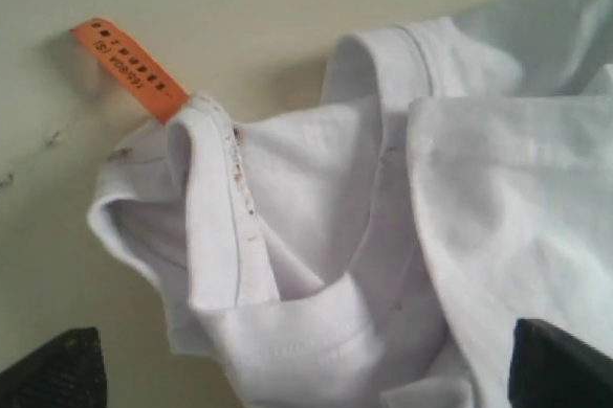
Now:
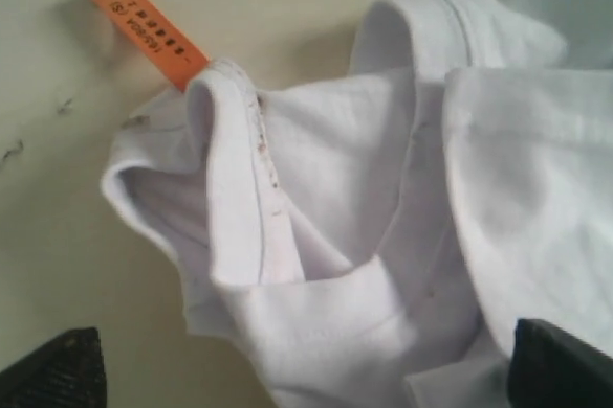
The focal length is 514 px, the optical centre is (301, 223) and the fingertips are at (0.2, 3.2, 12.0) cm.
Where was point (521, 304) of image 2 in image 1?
[483, 316]
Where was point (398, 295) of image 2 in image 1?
[368, 310]
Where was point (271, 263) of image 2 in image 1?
[247, 286]
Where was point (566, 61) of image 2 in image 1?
[521, 87]
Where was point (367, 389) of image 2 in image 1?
[339, 400]
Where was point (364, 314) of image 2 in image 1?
[334, 330]
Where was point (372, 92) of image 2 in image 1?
[341, 121]
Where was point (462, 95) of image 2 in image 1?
[424, 125]
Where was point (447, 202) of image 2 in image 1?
[413, 223]
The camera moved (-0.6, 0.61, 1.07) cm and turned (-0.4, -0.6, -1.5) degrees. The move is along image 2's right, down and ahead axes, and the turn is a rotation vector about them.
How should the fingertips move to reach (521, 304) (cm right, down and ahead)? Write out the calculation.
In image 1: (483, 316)
Lens distortion: small
Corrected for the turn = (483, 316) rotated by (0.4, 0.6, 1.5) degrees = (486, 317)
Disparity in x = 486 − 521 = -35 px
Pixels from centre = 486 − 301 = 185 px
Depth = (focal length × move right − pixels from centre × move ahead) / disparity = (514 × (-0.6) − 185 × 1.07) / (-35) = (-308.4 − 197.95) / (-35) = -506.35 / (-35) = 14.5 cm
Right of the camera = (x − centre x) × depth / focal length = (521 − 301) × 14.5 / 514 = 6.2 cm
Down from the camera = (y − centre y) × depth / focal length = (304 − 223) × 14.5 / 514 = 2.3 cm
Offset = (right, down, depth) − fingertips = (6.2, 2.3, 14.5) − (0.2, 3.2, 12.0) = (6.0, -0.9, 2.5) cm
Between the fingers? no
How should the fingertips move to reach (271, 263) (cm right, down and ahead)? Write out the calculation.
In image 1: (247, 286)
Lens distortion: small
Corrected for the turn = (247, 286) rotated by (0.4, 0.6, 1.5) degrees = (251, 281)
Disparity in x = 251 − 271 = -20 px
Pixels from centre = 251 − 301 = -50 px
Depth = (focal length × move right − pixels from centre × move ahead) / disparity = (514 × (-0.6) − (-50) × 1.07) / (-20) = (-308.4 − (-53.5)) / (-20) = -254.9 / (-20) = 12.7 cm
Right of the camera = (x − centre x) × depth / focal length = (271 − 301) × 12.7 / 514 = -0.7 cm
Down from the camera = (y − centre y) × depth / focal length = (263 − 223) × 12.7 / 514 = 1.0 cm
Offset = (right, down, depth) − fingertips = (-0.7, 1.0, 12.7) − (0.2, 3.2, 12.0) = (-0.9, -2.2, 0.7) cm
Between the fingers? no
